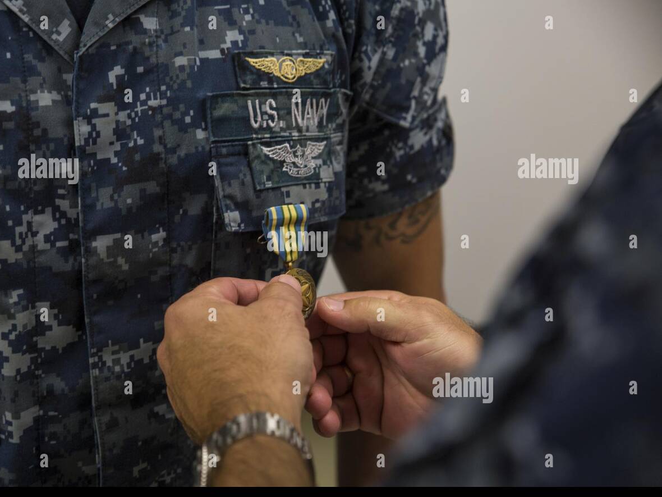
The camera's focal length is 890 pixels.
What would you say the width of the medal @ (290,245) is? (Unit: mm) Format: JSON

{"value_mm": 30}

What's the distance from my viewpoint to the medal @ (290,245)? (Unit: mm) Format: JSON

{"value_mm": 745}

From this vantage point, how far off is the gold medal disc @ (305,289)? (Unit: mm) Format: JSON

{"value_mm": 679}

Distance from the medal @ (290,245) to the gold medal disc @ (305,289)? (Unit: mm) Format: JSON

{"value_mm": 76}

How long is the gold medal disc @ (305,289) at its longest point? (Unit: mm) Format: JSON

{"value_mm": 36}

